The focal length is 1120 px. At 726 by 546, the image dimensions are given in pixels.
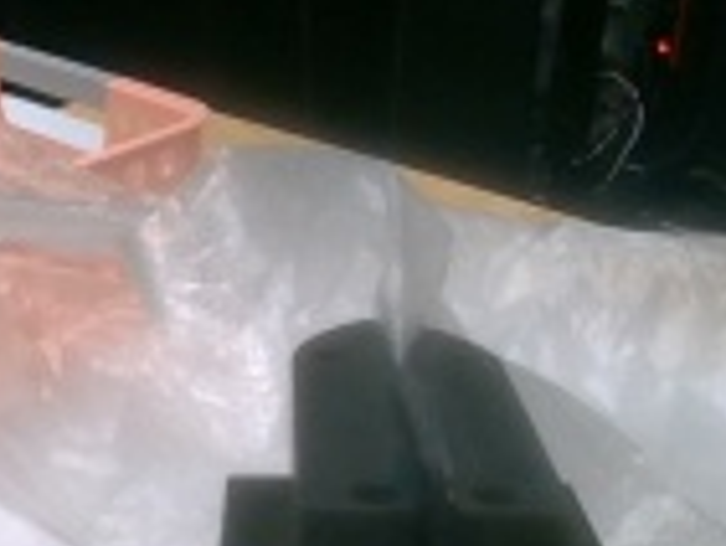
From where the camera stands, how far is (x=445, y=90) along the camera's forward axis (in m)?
1.65

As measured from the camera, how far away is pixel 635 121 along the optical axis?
2010 mm

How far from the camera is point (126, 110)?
45.0 cm

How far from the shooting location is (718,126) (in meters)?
1.97

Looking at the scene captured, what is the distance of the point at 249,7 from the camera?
156.3cm

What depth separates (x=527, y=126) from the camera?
6.049 feet
